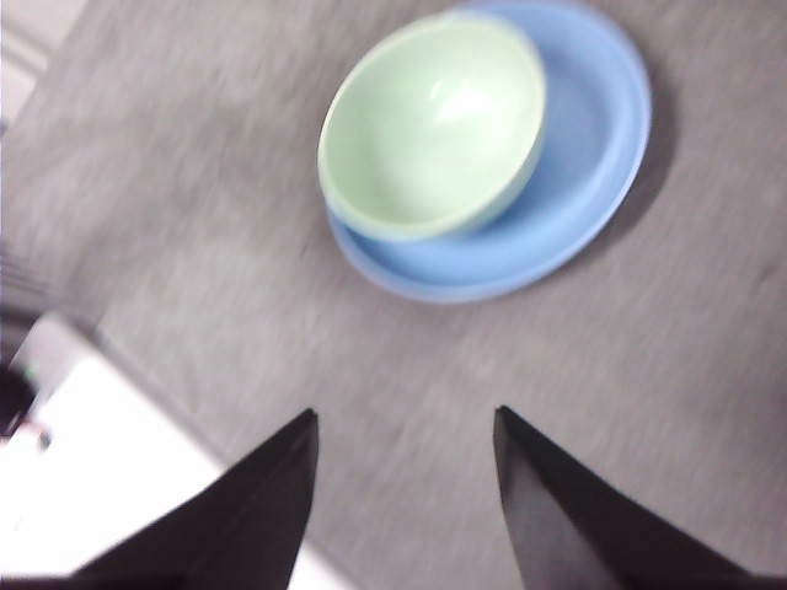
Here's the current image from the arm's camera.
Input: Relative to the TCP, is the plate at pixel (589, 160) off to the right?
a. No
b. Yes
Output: b
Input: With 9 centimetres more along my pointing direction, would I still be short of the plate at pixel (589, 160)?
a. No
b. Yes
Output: b
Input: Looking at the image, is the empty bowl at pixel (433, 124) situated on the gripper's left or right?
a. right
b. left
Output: a
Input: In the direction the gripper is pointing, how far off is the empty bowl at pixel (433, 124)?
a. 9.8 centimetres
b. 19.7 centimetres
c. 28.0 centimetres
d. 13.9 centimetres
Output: c
